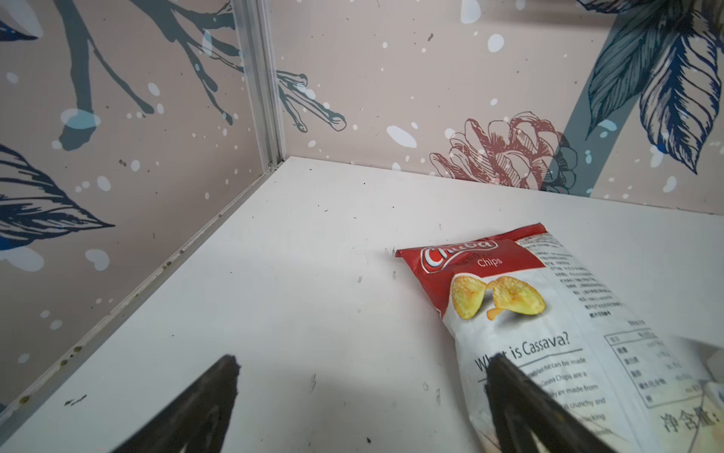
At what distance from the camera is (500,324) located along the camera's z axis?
0.577 ft

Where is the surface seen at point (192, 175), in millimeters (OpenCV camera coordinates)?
(-252, -63, 380)

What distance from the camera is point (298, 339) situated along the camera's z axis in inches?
9.06

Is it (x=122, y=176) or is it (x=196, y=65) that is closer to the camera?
(x=122, y=176)

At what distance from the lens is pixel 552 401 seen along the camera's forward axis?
0.229ft

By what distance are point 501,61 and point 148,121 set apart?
0.513m

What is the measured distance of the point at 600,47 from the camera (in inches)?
15.01

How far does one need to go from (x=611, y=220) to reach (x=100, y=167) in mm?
678

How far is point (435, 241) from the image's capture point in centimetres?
33.9

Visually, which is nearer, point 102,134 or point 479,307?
point 479,307

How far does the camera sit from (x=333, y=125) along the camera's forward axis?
0.518 meters

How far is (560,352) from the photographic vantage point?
0.550ft

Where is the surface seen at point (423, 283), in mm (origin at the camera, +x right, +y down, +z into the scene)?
(57, 53, 230)

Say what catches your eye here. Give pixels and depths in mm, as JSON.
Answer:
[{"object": "chip bag", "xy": [529, 313], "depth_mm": 179}]

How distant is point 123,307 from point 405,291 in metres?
0.333

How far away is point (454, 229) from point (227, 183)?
1.286 ft

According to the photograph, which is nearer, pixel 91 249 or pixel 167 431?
pixel 167 431

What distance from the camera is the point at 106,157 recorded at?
0.270 m
